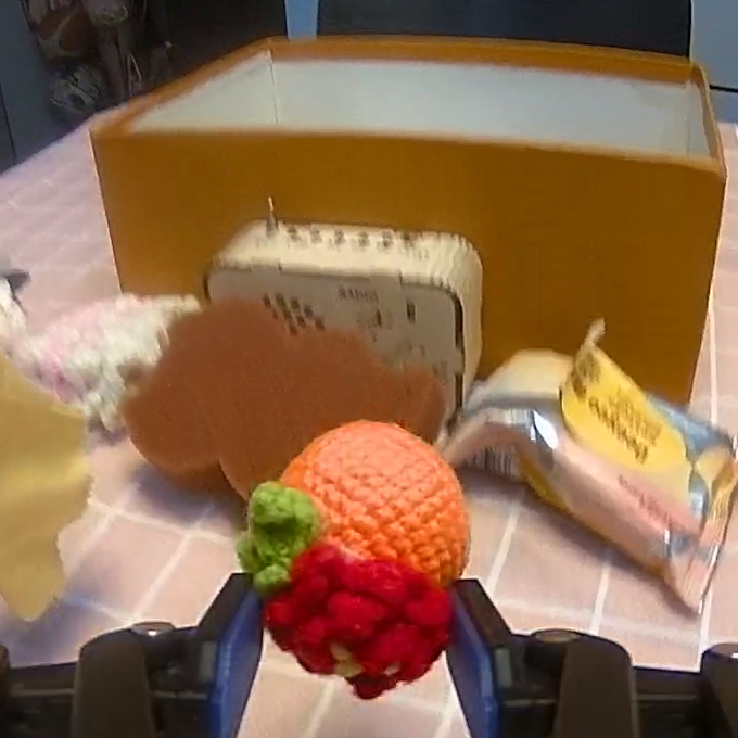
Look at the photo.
With image x growing to the right, if the target is the snack packet at 644,473 and the gripper is at the brown bear-shaped sponge, is the error (target x minus gripper x) negative or positive? Return JSON.
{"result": "positive"}
Should a centred tool travel towards or away from the right side of the frame to grab the brown bear-shaped sponge? Return JSON.
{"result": "away from"}
If a robot misplaced the crocheted orange fruit at 384,493 onto the snack packet at 644,473's location, which direction in the image fixes it, right or left? Return JSON.
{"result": "left"}
Would cropping away the left half of the photo leave the part of the box at 577,164 in it? Return JSON.
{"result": "yes"}
